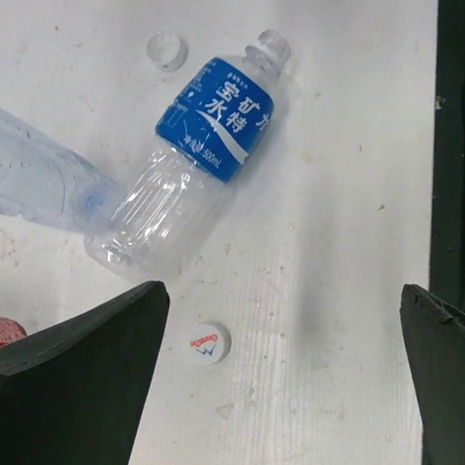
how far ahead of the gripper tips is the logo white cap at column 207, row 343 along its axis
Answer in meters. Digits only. 0.067
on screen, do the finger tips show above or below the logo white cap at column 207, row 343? above
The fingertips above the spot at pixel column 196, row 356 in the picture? yes
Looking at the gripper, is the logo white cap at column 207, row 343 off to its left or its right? left
